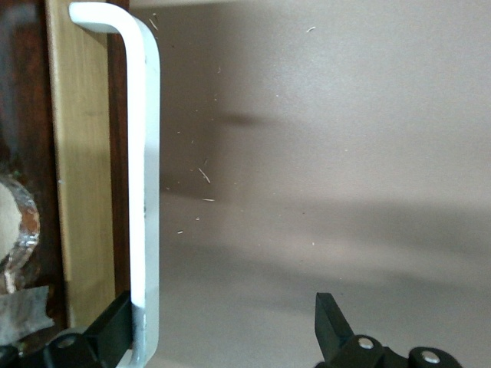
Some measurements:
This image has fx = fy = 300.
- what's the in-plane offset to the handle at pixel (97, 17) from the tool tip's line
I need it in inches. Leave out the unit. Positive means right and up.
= (-2, +5)
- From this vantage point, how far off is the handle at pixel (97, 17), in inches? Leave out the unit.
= 5
